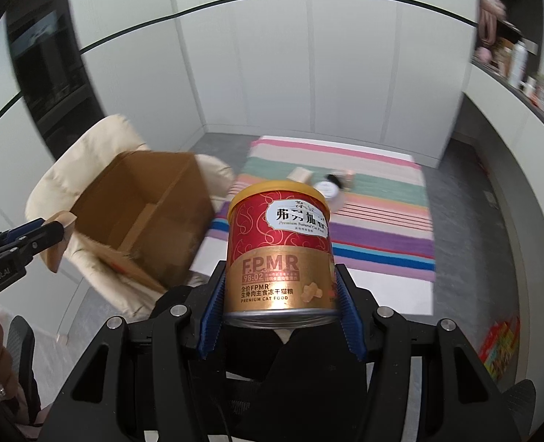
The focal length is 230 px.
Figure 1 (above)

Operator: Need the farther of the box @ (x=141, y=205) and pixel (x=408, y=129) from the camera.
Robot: Pixel (x=408, y=129)
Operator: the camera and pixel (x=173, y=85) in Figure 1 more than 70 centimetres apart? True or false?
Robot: True
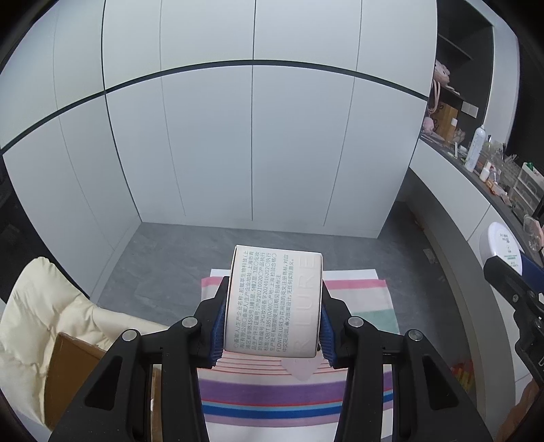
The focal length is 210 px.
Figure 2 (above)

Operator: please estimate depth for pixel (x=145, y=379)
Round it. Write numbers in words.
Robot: Five centimetres
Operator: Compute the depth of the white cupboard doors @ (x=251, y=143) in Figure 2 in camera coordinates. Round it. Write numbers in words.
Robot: One hundred centimetres
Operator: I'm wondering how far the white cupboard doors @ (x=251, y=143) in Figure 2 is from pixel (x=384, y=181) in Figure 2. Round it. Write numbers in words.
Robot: Seventy-nine centimetres
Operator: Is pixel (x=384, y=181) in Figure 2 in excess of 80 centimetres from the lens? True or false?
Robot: True
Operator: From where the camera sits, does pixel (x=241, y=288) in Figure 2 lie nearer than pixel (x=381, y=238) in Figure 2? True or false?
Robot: True
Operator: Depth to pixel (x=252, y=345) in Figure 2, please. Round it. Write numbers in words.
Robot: Eight centimetres
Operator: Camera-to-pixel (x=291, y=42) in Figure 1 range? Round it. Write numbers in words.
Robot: Ninety-seven centimetres
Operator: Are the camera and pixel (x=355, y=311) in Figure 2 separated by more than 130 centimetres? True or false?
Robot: False
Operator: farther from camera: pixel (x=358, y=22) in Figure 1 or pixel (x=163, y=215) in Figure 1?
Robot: Pixel (x=358, y=22) in Figure 1
